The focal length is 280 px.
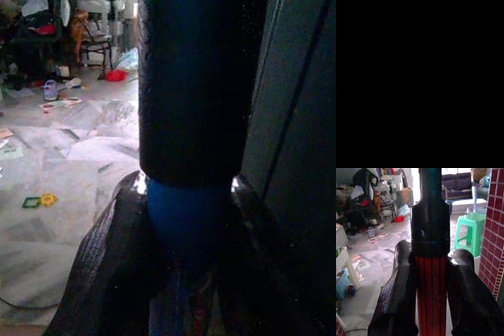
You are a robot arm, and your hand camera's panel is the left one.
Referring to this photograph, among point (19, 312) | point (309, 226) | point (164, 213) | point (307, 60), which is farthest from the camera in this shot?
point (19, 312)

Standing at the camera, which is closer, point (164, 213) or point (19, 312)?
point (164, 213)

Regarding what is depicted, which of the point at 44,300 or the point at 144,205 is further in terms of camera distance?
the point at 44,300

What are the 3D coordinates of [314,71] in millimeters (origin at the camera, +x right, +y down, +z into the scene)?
(223, -148, 446)

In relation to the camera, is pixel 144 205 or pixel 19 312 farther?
pixel 19 312

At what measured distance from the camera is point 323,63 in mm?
435

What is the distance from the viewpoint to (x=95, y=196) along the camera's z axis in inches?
52.75

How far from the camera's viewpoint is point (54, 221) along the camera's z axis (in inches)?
46.77

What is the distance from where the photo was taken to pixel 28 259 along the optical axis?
102.0 centimetres

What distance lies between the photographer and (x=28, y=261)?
1017 millimetres

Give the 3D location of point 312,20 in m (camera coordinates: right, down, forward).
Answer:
(0.206, -0.211, 0.417)

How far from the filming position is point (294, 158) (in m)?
0.518

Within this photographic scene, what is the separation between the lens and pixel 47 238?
1.108 m

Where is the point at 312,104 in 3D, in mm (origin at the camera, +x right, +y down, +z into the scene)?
(230, -101, 466)

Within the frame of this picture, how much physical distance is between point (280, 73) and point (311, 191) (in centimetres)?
21.3

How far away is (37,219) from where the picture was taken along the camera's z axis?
119.1cm

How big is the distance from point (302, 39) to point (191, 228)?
1.524 feet

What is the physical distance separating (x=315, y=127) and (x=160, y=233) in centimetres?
48.2

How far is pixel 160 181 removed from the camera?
61 millimetres

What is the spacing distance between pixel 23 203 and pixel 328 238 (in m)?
1.197

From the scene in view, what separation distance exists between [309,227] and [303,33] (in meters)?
0.336

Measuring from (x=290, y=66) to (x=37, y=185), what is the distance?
1.263m

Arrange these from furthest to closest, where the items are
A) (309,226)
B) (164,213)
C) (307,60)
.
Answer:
(309,226), (307,60), (164,213)
